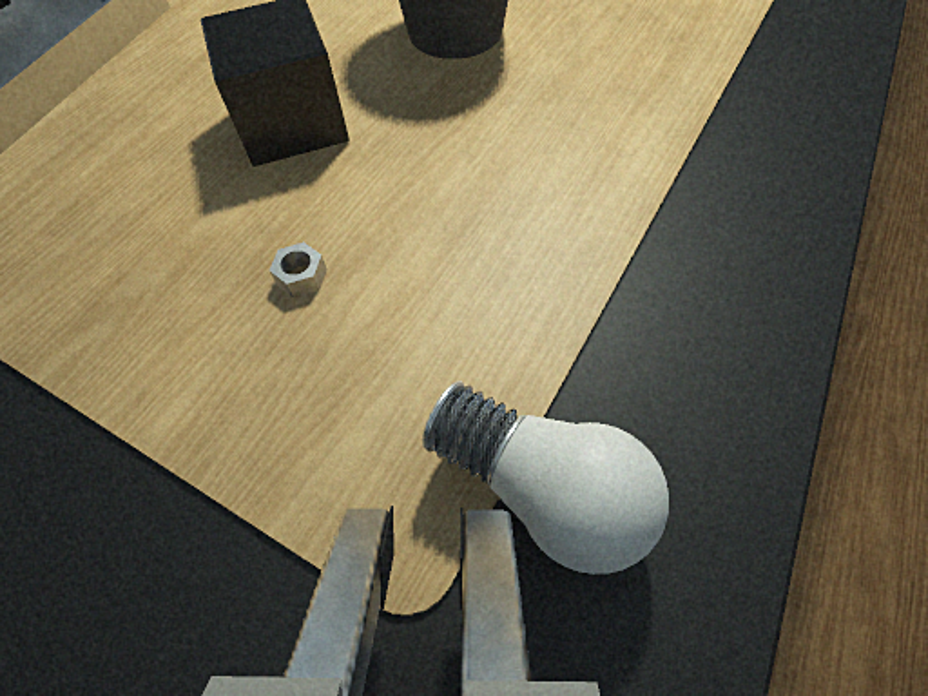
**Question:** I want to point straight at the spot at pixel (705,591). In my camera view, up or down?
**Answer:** Down.

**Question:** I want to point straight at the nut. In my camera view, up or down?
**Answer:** Up.

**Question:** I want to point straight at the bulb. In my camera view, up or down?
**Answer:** Up.

